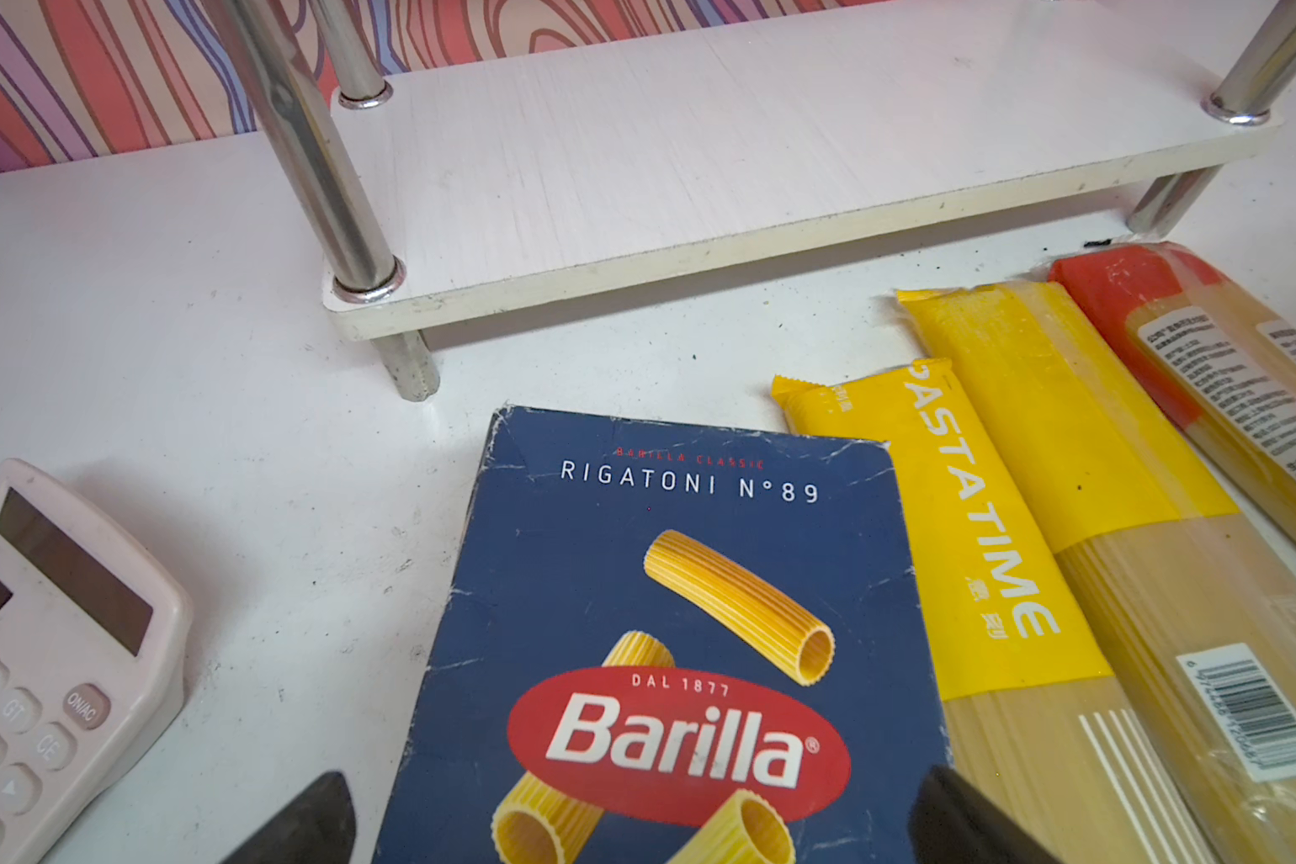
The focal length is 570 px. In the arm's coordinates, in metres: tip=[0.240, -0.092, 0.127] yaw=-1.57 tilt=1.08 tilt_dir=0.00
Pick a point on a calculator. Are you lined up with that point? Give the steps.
Calculator: at (9, 692)
Going straight down, the gripper lands at: (626, 842)
Gap right in the picture ≈ -0.219 m
Gap up in the picture ≈ 0.050 m
Picture right, in the arm's axes = (cos(yaw), sin(yaw)) = (cos(-1.57), sin(-1.57)) = (0.001, -1.000)
Picture up, in the arm's axes = (-sin(yaw), cos(yaw)) = (1.000, 0.001)
Move = gap right × picture right + gap up × picture up = -0.219 × (0.001, -1.000) + 0.050 × (1.000, 0.001) = (0.050, 0.219) m
Goal = tip + move = (0.240, -0.092) + (0.050, 0.219) = (0.290, 0.127) m
Length of the move = √(0.050² + 0.219²) = 0.225 m
Lined up (within 0.02 m)? 0.225 ≥ 0.02, so no
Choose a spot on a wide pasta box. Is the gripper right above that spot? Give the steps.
Wide pasta box: at (677, 723)
Going straight down, the gripper lands at: (626, 842)
Gap right in the picture ≈ 0.014 m
Gap up in the picture ≈ 0.026 m
Picture right, in the arm's axes = (cos(yaw), sin(yaw)) = (cos(-1.57), sin(-1.57)) = (0.001, -1.000)
Picture up, in the arm's axes = (-sin(yaw), cos(yaw)) = (1.000, 0.001)
Move = gap right × picture right + gap up × picture up = 0.014 × (0.001, -1.000) + 0.026 × (1.000, 0.001) = (0.026, -0.014) m
Goal = tip + move = (0.240, -0.092) + (0.026, -0.014) = (0.266, -0.106) m
Length of the move = √(0.026² + (-0.014)²) = 0.030 m
Lined up (within 0.02 m)? 0.030 ≥ 0.02, so no
